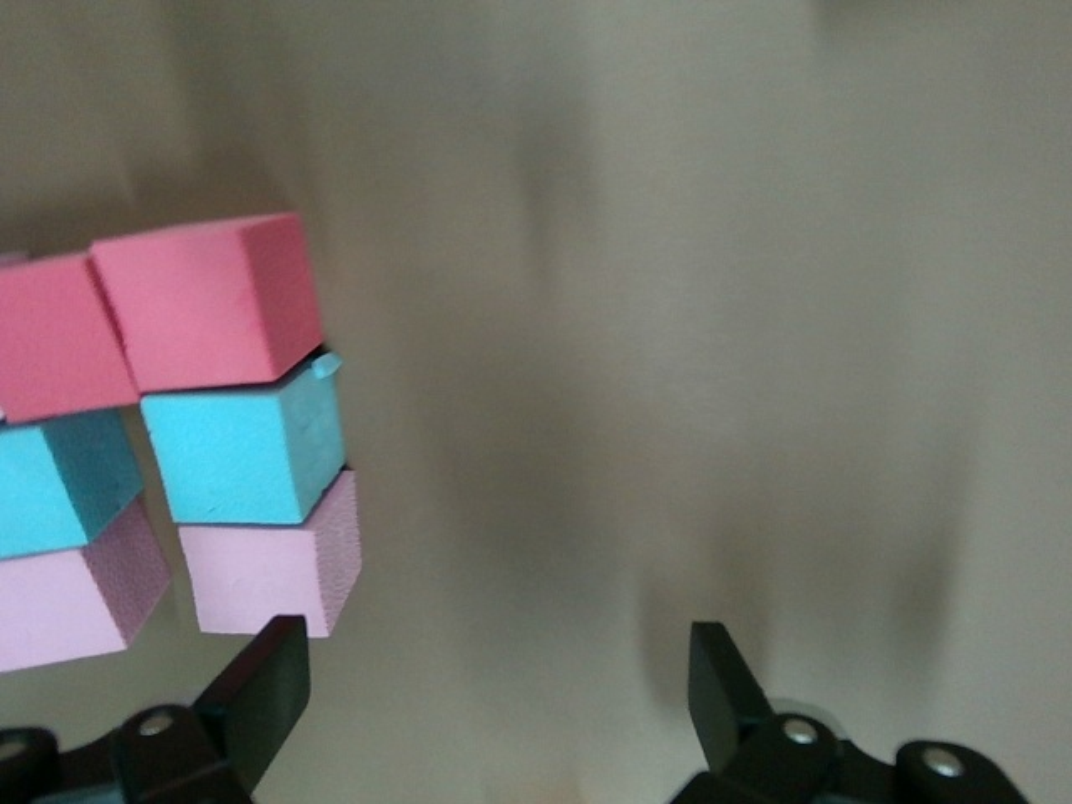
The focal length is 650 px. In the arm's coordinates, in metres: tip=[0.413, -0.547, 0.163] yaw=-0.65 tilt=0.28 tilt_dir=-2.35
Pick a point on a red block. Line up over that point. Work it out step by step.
Red block: at (61, 352)
Where the gripper would land: (532, 414)
Error right in the image ≈ -0.185 m
Error up in the image ≈ 0.049 m
Image right, in the arm's axes = (cos(yaw), sin(yaw)) = (cos(-0.65), sin(-0.65)) = (0.796, -0.605)
Image up, in the arm's axes = (-sin(yaw), cos(yaw)) = (0.605, 0.796)
Move = error right × image right + error up × image up = -0.185 × (0.796, -0.605) + 0.049 × (0.605, 0.796) = (-0.118, 0.151) m
Goal = tip + move = (0.413, -0.547) + (-0.118, 0.151) = (0.295, -0.396) m
Length of the move = √((-0.118)² + 0.151²) = 0.192 m
Lined up before moving (within 0.02 m)? 0.192 ≥ 0.02, so no
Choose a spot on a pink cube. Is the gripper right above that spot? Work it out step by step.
Pink cube: at (213, 300)
Where the gripper would land: (532, 414)
Error right in the image ≈ -0.118 m
Error up in the image ≈ 0.070 m
Image right, in the arm's axes = (cos(yaw), sin(yaw)) = (cos(-0.65), sin(-0.65)) = (0.796, -0.605)
Image up, in the arm's axes = (-sin(yaw), cos(yaw)) = (0.605, 0.796)
Move = error right × image right + error up × image up = -0.118 × (0.796, -0.605) + 0.070 × (0.605, 0.796) = (-0.052, 0.127) m
Goal = tip + move = (0.413, -0.547) + (-0.052, 0.127) = (0.361, -0.420) m
Length of the move = √((-0.052)² + 0.127²) = 0.137 m
Lined up (within 0.02 m)? 0.137 ≥ 0.02, so no
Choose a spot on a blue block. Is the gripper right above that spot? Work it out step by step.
Blue block: at (252, 453)
Where the gripper would land: (532, 414)
Error right in the image ≈ -0.114 m
Error up in the image ≈ 0.006 m, after correcting for the viewing angle (in raw pixels, the point is below the landing spot)
Image right, in the arm's axes = (cos(yaw), sin(yaw)) = (cos(-0.65), sin(-0.65)) = (0.796, -0.605)
Image up, in the arm's axes = (-sin(yaw), cos(yaw)) = (0.605, 0.796)
Move = error right × image right + error up × image up = -0.114 × (0.796, -0.605) + 0.006 × (0.605, 0.796) = (-0.087, 0.074) m
Goal = tip + move = (0.413, -0.547) + (-0.087, 0.074) = (0.326, -0.473) m
Length of the move = √((-0.087)² + 0.074²) = 0.114 m
Lined up (within 0.02 m)? 0.114 ≥ 0.02, so no
